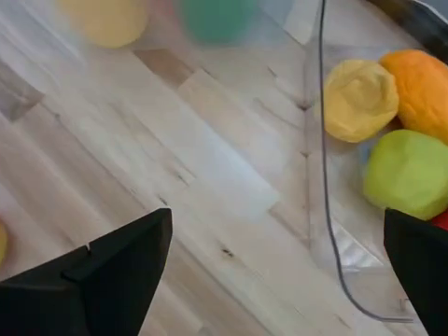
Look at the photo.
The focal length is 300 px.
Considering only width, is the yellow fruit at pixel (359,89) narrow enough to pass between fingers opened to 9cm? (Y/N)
Y
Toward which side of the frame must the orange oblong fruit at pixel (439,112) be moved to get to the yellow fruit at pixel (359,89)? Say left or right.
left
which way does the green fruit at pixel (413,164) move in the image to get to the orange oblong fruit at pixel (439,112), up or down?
up
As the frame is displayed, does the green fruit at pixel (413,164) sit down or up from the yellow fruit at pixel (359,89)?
down
